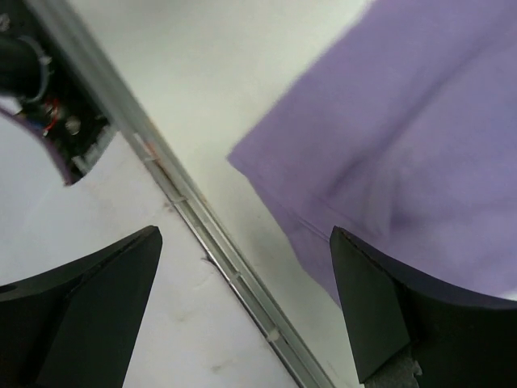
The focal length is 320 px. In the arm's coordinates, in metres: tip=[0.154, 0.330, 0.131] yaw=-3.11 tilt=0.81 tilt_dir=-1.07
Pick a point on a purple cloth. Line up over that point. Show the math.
Purple cloth: at (388, 145)
Spot straight below the gripper: (314, 194)
Gap right in the image ~ 0.053 m
Gap up in the image ~ 0.040 m
Image right, in the arm's axes = (cos(yaw), sin(yaw)) = (cos(-3.11), sin(-3.11)) = (-1.000, -0.032)
Image up, in the arm's axes = (-sin(yaw), cos(yaw)) = (0.032, -1.000)
Move = gap right * image right + gap up * image up = 0.053 * (-1.000, -0.032) + 0.040 * (0.032, -1.000) = (-0.052, -0.042) m
Target = tip + move = (0.154, 0.330) + (-0.052, -0.042) = (0.102, 0.288) m
Length of the move = sqrt((-0.052)**2 + (-0.042)**2) = 0.067 m
Lined up already (within 0.02 m)? 0.067 >= 0.02, so no
